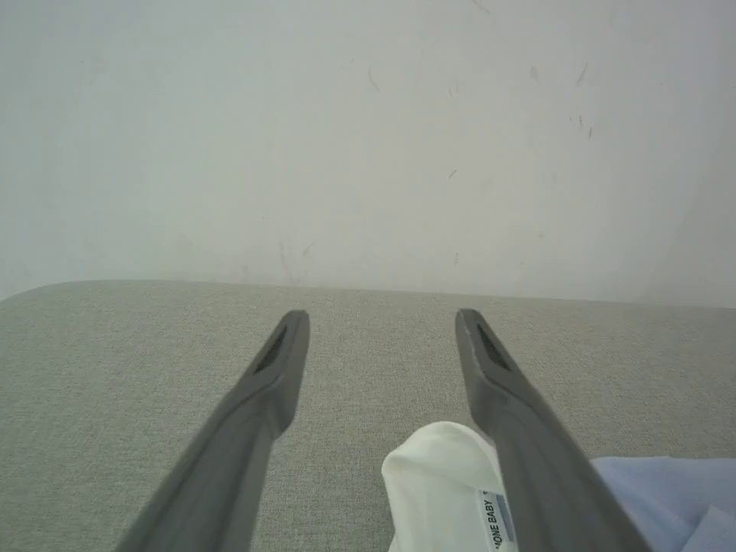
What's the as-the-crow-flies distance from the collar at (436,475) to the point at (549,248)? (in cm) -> 48.9 cm
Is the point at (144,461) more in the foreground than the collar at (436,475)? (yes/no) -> no
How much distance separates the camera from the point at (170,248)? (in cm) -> 61.6 cm
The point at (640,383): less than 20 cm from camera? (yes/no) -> no
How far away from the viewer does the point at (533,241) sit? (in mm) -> 585 mm
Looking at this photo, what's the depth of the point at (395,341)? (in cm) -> 35.9 cm
